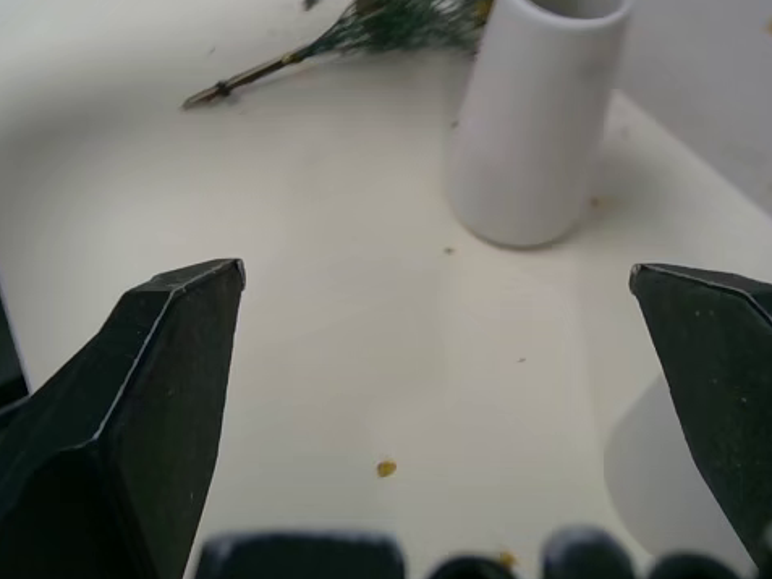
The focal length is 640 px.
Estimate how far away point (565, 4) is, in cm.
30.2
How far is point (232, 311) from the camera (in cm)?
10.1
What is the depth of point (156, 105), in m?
0.413
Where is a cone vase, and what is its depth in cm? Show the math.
Pixel: (538, 99)
Endpoints: (468, 86), (605, 117)
Span in the image = √((605 - 468)² + (117 - 86)²) = 140 px
Actual span ≈ 7.0 cm
Distance = focal length · actual span / span in the image = 640 · 7.0 / 140 = 32.0 cm
